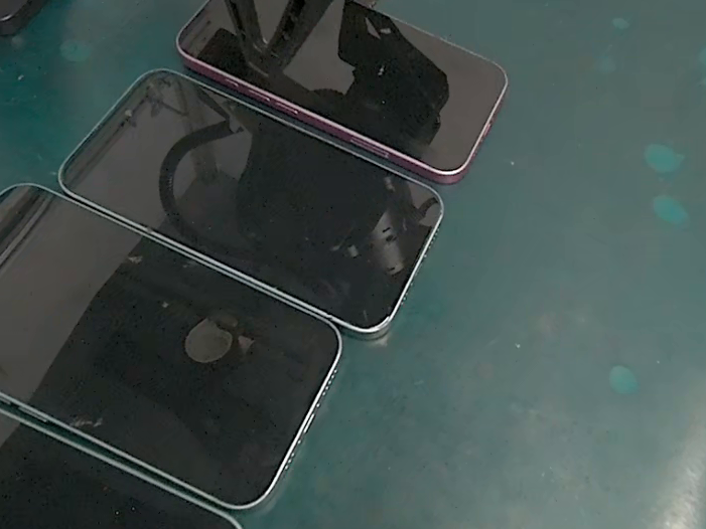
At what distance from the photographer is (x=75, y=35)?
346 mm

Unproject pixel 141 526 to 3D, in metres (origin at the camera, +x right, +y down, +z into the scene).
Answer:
(-0.065, 0.079, 0.232)

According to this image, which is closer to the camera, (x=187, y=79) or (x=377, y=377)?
(x=377, y=377)

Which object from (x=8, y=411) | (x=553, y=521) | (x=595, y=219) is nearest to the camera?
(x=553, y=521)

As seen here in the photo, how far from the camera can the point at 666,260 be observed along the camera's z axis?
0.28 m

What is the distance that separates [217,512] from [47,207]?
0.437 feet

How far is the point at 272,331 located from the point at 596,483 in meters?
0.13

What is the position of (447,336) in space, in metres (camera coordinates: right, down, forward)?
(0.039, 0.027, 0.265)

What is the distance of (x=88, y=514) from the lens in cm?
23.5

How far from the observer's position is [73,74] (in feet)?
1.10

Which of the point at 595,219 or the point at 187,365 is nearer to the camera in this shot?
the point at 187,365

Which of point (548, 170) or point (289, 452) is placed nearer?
point (289, 452)

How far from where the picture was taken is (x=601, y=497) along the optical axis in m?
0.23

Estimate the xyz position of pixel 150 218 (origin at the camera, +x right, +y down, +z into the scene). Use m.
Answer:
(-0.077, -0.017, 0.288)

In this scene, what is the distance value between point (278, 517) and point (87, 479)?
0.206 ft

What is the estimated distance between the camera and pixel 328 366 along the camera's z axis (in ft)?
0.84

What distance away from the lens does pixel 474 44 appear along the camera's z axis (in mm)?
341

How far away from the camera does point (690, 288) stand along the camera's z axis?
0.27 m

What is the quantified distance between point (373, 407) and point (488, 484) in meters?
0.05

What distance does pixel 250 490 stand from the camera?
23.7 centimetres

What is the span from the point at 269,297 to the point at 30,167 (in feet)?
0.39

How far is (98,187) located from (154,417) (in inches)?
3.82

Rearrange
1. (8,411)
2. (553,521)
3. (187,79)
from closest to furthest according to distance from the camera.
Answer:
(553,521), (8,411), (187,79)
